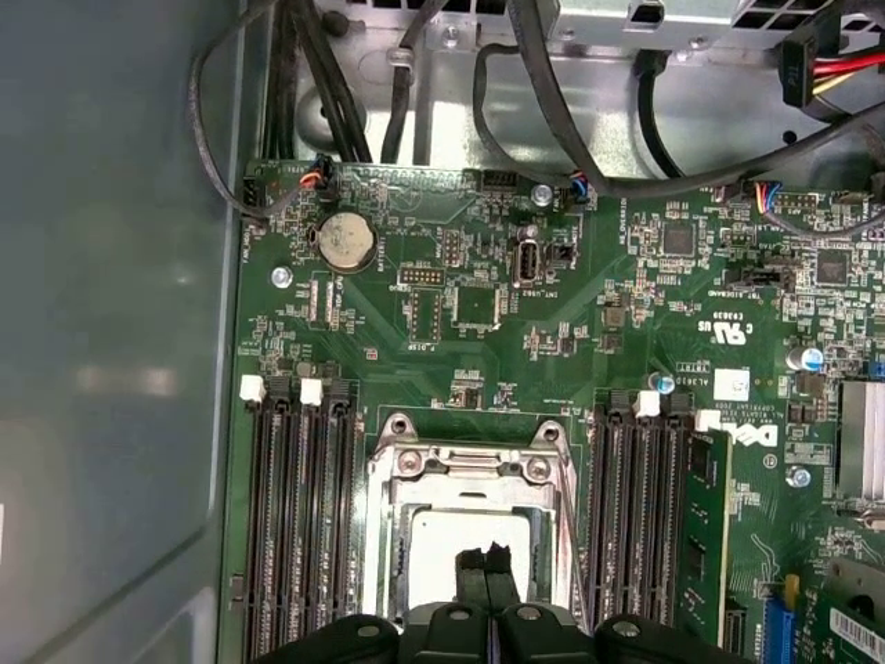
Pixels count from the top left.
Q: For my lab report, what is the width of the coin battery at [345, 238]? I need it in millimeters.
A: 21mm
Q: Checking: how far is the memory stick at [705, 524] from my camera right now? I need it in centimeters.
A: 18cm
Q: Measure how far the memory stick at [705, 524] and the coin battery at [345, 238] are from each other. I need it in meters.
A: 0.16m
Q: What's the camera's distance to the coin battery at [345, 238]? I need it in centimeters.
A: 20cm
